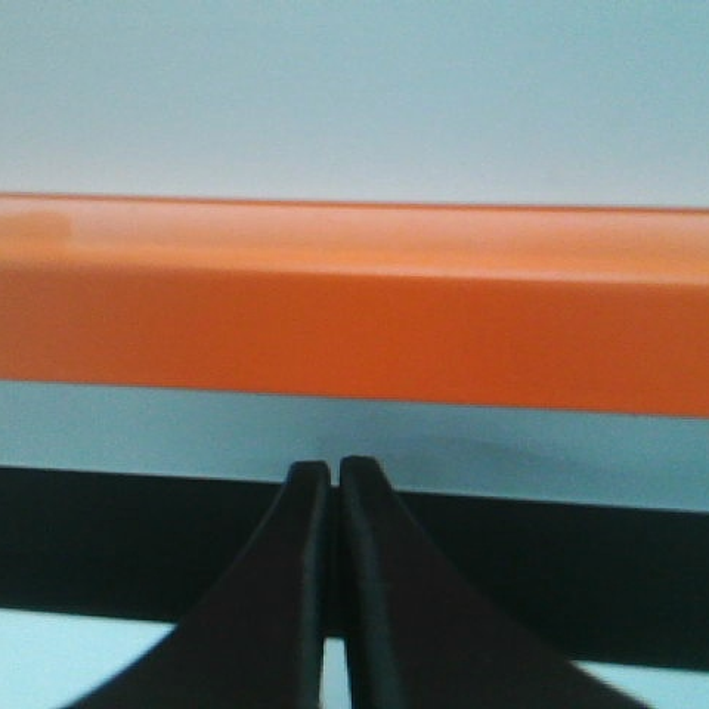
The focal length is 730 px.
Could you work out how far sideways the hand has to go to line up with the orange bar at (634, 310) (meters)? Right 0.041 m
